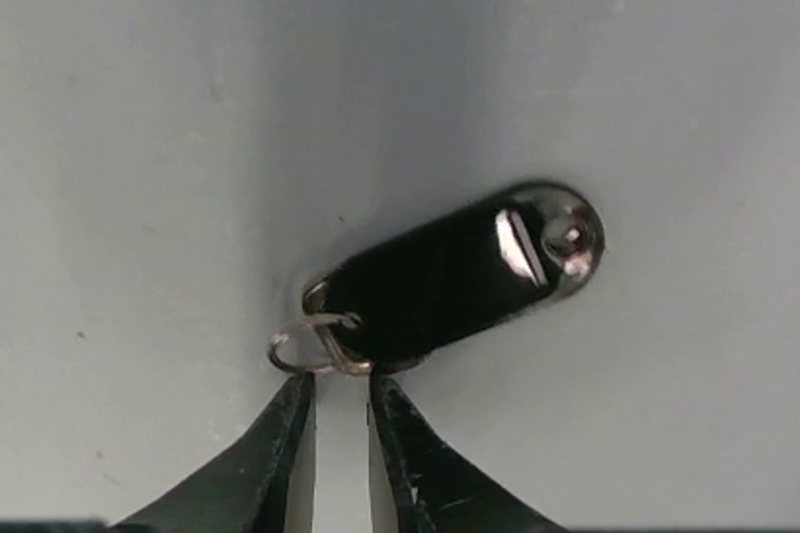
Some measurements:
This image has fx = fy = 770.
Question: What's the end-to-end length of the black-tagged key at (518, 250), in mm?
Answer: ~52 mm.

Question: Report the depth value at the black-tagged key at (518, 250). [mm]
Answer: ~129 mm.

